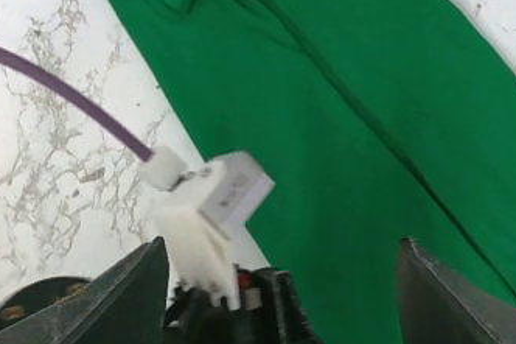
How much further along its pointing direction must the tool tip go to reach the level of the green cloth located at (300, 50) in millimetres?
about 291 mm
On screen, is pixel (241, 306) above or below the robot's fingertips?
below
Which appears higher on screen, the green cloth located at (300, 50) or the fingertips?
the green cloth located at (300, 50)
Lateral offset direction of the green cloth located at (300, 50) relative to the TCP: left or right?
right
